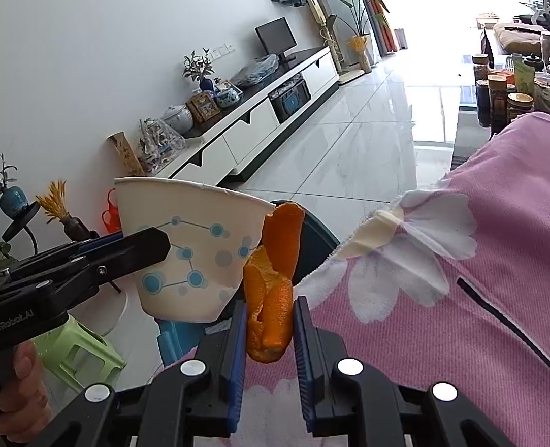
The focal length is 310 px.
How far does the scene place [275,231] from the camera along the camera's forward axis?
0.147 m

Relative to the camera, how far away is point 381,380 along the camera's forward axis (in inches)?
2.81

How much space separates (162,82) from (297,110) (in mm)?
937

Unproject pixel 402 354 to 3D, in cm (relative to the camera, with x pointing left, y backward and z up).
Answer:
(-6.4, -13.6, -6.5)

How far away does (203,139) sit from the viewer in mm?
1559

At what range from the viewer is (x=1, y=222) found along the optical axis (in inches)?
40.97

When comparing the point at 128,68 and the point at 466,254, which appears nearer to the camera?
the point at 466,254

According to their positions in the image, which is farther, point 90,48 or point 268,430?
point 90,48

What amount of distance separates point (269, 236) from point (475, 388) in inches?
4.84

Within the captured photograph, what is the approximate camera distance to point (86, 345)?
94.9cm

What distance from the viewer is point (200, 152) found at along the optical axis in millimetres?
1545

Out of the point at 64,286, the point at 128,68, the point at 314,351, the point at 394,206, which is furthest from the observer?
the point at 128,68

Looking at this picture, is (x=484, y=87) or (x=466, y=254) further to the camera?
(x=484, y=87)

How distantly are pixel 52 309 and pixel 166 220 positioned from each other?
8.3 cm

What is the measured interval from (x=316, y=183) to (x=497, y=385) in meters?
1.489

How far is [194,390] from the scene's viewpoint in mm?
71

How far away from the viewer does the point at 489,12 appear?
2620mm

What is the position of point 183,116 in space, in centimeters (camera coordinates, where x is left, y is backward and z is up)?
(52.0, -165.1, 61.5)

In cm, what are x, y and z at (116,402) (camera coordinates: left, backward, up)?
(4.1, -6.4, -4.6)

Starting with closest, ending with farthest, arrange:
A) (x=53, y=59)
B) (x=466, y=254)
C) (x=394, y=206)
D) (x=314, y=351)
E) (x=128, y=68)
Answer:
(x=314, y=351) → (x=466, y=254) → (x=394, y=206) → (x=53, y=59) → (x=128, y=68)

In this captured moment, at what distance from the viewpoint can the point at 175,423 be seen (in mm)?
57

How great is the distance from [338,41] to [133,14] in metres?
1.999

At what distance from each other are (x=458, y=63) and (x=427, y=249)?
3041 millimetres
